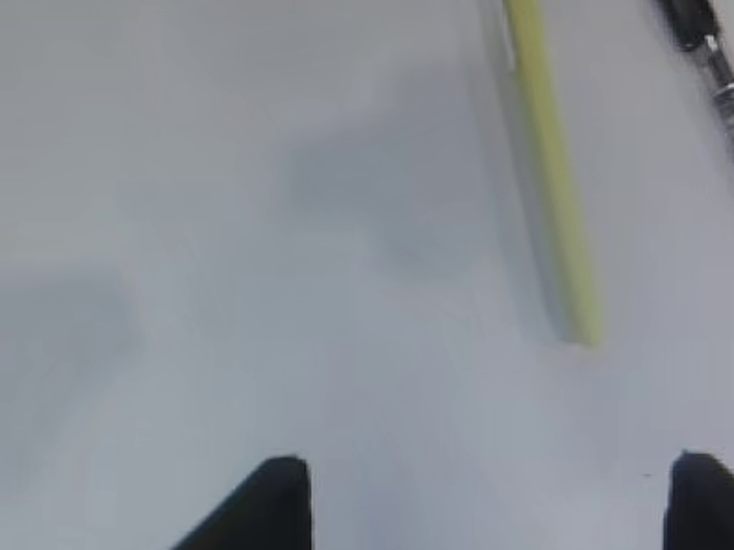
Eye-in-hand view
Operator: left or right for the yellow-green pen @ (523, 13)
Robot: right
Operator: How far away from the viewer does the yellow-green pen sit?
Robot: 11.4 in
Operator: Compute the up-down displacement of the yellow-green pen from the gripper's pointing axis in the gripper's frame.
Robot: 1.9 in up
